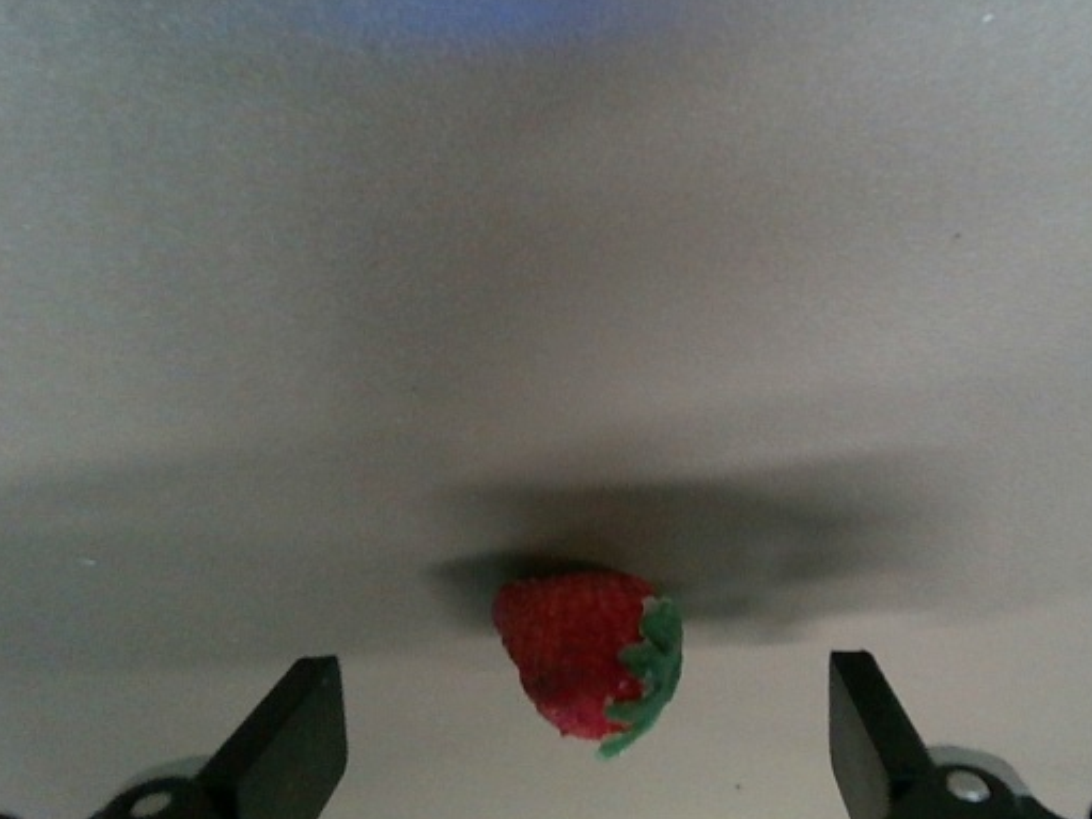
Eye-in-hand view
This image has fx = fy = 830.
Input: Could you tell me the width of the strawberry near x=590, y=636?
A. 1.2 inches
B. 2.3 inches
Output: A
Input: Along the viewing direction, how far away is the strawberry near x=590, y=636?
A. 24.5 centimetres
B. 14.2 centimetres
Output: B
